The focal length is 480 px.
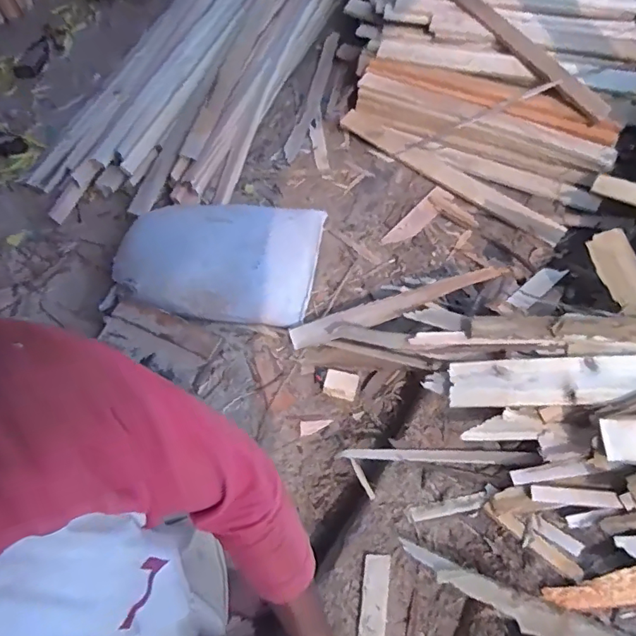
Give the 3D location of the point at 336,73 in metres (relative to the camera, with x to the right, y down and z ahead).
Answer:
(0.097, -1.271, 2.513)

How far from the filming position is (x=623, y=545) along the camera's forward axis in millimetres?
957

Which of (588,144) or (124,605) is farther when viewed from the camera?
(588,144)

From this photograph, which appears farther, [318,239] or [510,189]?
[510,189]

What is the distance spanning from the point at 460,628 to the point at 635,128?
81.11 inches

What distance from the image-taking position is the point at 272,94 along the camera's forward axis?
92.15 inches

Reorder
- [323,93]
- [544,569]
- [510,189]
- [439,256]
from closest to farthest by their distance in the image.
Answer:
[544,569]
[439,256]
[510,189]
[323,93]

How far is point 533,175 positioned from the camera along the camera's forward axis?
208.1 cm

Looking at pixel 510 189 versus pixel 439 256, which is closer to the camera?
pixel 439 256

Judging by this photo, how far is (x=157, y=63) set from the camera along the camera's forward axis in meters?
2.414

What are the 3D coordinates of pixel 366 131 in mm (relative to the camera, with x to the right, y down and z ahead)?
(223, -858, 2233)

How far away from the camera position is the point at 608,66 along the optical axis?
2.003m

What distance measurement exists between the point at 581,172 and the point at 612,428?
1343 millimetres

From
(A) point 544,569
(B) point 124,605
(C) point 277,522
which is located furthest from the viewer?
(A) point 544,569

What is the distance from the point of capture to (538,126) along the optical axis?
2.022 m

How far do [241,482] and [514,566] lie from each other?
34.43 inches

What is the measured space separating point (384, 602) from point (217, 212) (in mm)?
1504

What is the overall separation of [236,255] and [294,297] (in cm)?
28.9

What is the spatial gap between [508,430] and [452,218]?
1.103 metres

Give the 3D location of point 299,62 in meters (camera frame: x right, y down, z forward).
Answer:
(-0.090, -1.281, 2.432)

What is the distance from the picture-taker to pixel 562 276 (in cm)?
154.7

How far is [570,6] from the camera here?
2183mm

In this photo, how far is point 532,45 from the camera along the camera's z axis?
208.7 centimetres
